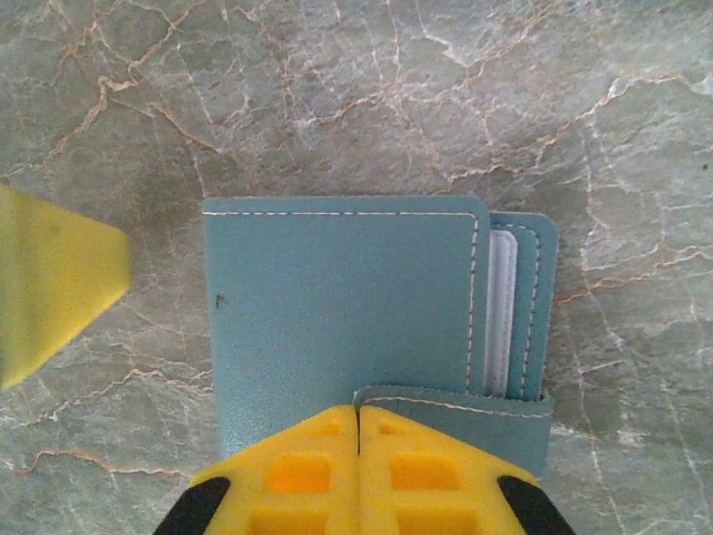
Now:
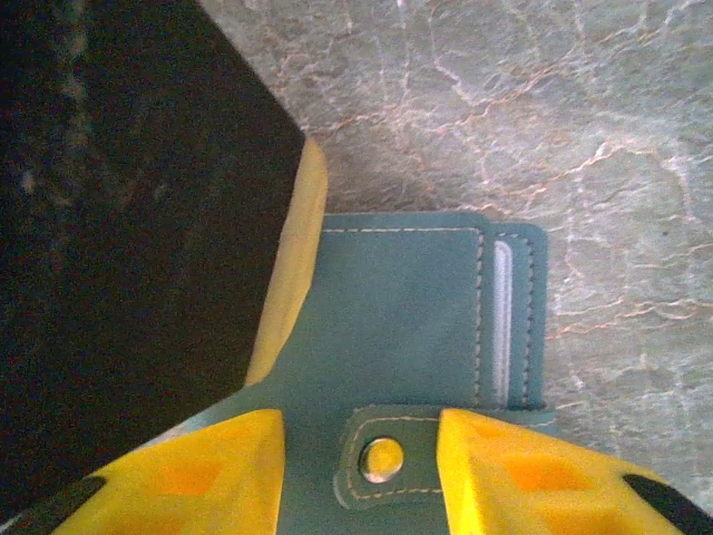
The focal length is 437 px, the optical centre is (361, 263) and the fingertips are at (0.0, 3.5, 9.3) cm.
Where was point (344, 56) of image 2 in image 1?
[337, 45]
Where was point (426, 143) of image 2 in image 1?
[425, 114]
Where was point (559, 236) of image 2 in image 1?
[577, 188]
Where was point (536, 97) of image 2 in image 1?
[533, 44]
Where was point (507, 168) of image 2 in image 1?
[511, 125]
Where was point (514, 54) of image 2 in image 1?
[503, 3]
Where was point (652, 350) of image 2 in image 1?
[701, 300]
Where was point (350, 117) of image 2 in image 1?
[350, 102]
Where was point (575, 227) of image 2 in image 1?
[594, 176]
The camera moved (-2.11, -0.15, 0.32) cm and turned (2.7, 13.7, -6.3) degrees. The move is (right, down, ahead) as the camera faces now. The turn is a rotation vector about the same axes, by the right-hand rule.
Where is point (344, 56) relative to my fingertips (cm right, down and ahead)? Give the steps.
In image 1: (337, 45)
Lens distortion: small
Without the rotation = (337, 45) rotated by (-2.7, -13.7, 6.3) degrees = (255, 56)
Shift in x = 255 - 344 = -89 px
Pixels from centre = 255 - 361 = -106 px
Depth = (focal length * move right - pixels from centre * move ahead) / shift = (437 * (-2.11) - (-106) * 0.32) / (-89) = (-922.07 - (-33.92)) / (-89) = -888.15 / (-89) = 10.0 cm
Right of the camera = (x - centre x) * depth / focal length = (344 - 361) * 10.0 / 437 = -0.4 cm
Down from the camera = (y - centre y) * depth / focal length = (56 - 263) * 10.0 / 437 = -4.7 cm
From the fingertips = (right, down, depth) - fingertips = (-0.4, -4.7, 10.0) - (0.0, 3.5, 9.3) = (-0.4, -8.2, 0.7) cm
Between the fingers? no
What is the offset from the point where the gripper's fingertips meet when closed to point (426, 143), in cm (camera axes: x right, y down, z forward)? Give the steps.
In image 1: (425, 114)
Lens distortion: small
Without the rotation = (425, 114) rotated by (-2.7, -13.7, 6.3) degrees = (334, 140)
Shift in x = 334 - 426 = -92 px
Pixels from centre = 334 - 361 = -27 px
Depth = (focal length * move right - pixels from centre * move ahead) / shift = (437 * (-2.11) - (-27) * 0.32) / (-92) = (-922.07 - (-8.64)) / (-92) = -913.43 / (-92) = 9.9 cm
Right of the camera = (x - centre x) * depth / focal length = (426 - 361) * 9.9 / 437 = 1.5 cm
Down from the camera = (y - centre y) * depth / focal length = (143 - 263) * 9.9 / 437 = -2.7 cm
From the fingertips = (right, down, depth) - fingertips = (1.5, -2.7, 9.9) - (0.0, 3.5, 9.3) = (1.5, -6.2, 0.6) cm
Between the fingers? no
